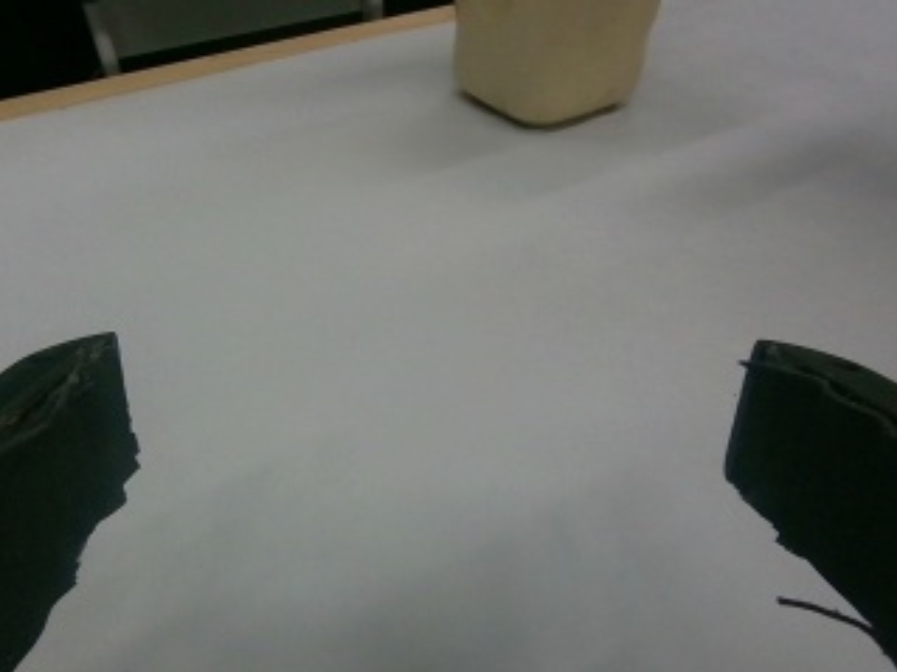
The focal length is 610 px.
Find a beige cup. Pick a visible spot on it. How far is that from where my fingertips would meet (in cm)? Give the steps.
Where the fingertips would meet: at (423, 378), depth ≈ 11.4 cm
Beige cup: at (546, 52), depth ≈ 28.7 cm
Forward = object depth - fingertip depth = 28.7 - 11.4 = 17.3 cm
Right of the fingertips ≈ 7.3 cm
Down from the fingertips ≈ -14.3 cm
Total distance = √(forward² + right² + down²) = √(17.3² + 7.3² + (-14.3)²) = 23.6 cm
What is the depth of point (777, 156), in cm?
29.1
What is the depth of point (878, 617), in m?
0.07
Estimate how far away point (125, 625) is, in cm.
13.9
